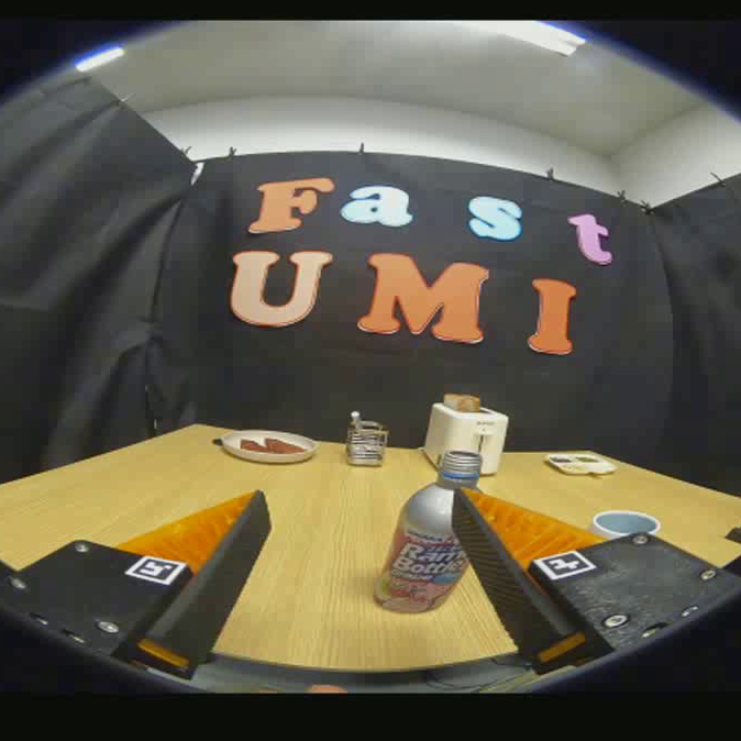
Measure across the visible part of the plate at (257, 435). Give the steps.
Real span ≈ 19.8 cm
Opposite edges: (221, 441), (315, 452)
Apparent span = √((315 − 221)² + (452 − 441)²) = 95 px
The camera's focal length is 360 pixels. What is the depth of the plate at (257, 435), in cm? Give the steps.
Depth = focal length × real span / apparent span = 360 × 19.8 / 95 = 75.0 cm
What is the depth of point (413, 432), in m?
0.837
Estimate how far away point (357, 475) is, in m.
0.611
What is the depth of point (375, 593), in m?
0.253
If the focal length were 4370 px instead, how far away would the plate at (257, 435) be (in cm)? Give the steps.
Depth = focal length × real span / apparent span = 4370 × 19.8 / 95 = 910.8 cm
